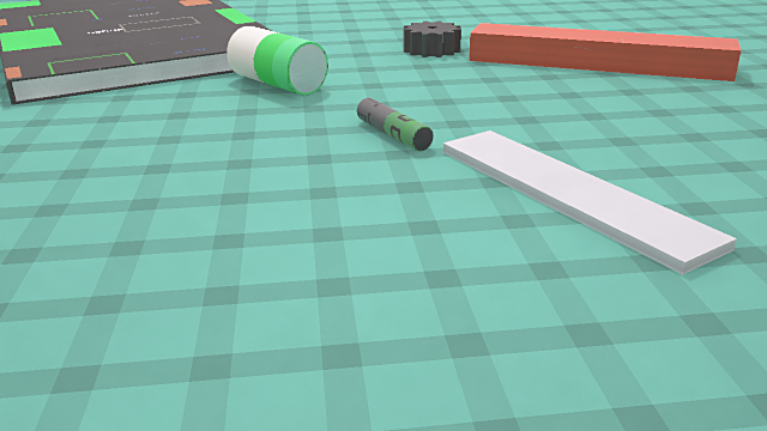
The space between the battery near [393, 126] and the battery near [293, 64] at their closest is 1.8 inches.
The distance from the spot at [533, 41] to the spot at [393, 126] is 5.4 inches.
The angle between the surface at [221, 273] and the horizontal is 0°.
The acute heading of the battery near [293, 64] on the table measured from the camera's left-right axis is 45°.
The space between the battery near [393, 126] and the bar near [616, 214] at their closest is 0.2 inches.
